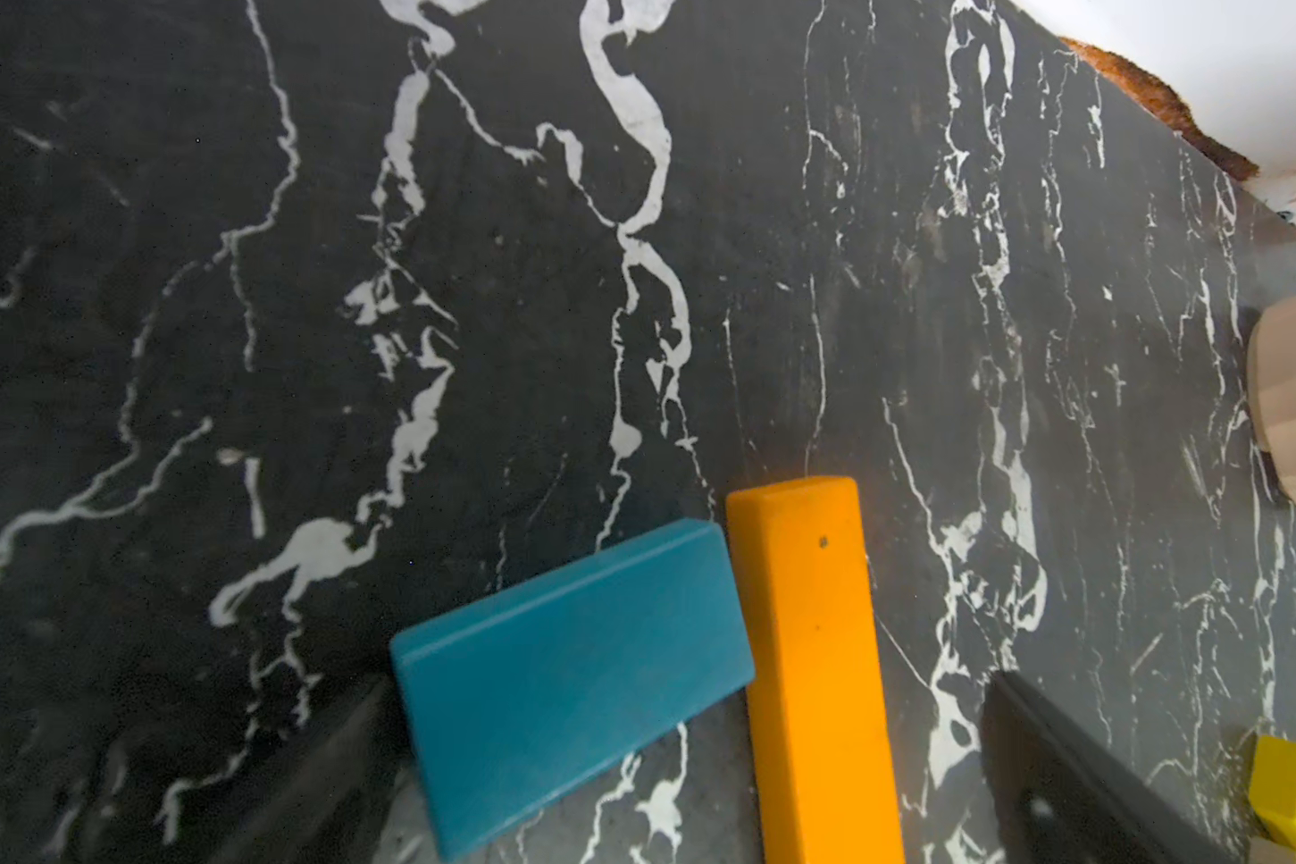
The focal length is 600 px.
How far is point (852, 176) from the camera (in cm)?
17.1
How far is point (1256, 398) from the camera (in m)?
0.295
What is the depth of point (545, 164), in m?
0.124
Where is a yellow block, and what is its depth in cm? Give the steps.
Location: (796, 533)
Edges: (748, 708), (882, 693)
Span in the image = √((882 - 748)² + (708 - 693)²) = 135 px
Real span ≈ 3.1 cm
Depth = focal length × real span / span in the image = 600 × 3.1 / 135 = 13.8 cm
